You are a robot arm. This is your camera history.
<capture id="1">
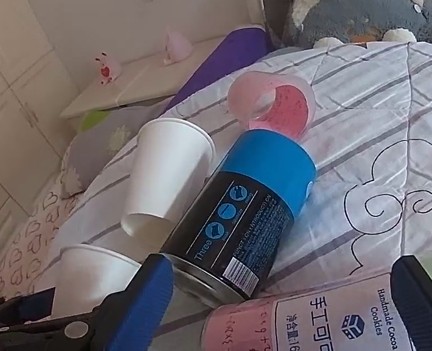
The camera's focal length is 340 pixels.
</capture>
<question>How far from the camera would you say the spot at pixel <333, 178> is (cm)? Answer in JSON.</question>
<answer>{"answer_cm": 25}</answer>
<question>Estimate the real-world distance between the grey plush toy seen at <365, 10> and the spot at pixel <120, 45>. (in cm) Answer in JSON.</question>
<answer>{"answer_cm": 125}</answer>
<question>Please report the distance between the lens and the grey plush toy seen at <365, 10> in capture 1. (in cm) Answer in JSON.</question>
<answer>{"answer_cm": 71}</answer>
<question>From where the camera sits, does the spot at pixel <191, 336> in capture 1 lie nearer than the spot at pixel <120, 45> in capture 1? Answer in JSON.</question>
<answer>{"answer": true}</answer>
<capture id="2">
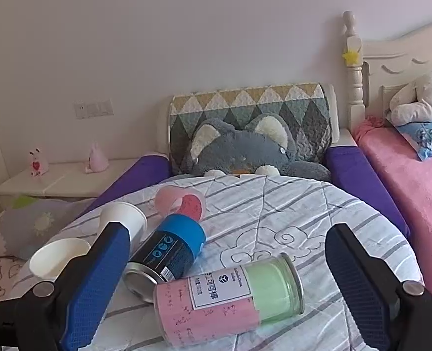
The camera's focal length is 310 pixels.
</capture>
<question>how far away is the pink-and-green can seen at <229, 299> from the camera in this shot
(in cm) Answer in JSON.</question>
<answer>{"answer_cm": 25}</answer>
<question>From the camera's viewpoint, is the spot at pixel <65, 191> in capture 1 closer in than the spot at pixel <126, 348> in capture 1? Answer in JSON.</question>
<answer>{"answer": false}</answer>
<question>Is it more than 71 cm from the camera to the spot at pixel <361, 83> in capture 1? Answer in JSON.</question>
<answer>{"answer": false}</answer>
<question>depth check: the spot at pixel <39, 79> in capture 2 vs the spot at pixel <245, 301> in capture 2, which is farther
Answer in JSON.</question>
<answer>{"answer": "spot at pixel <39, 79> in capture 2"}</answer>
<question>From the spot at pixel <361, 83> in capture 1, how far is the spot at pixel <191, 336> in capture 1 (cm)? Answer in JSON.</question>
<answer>{"answer_cm": 28}</answer>
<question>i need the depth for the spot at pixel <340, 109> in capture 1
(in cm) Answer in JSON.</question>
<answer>{"answer_cm": 31}</answer>
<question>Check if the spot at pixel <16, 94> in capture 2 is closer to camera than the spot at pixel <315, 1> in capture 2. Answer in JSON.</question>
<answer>{"answer": false}</answer>
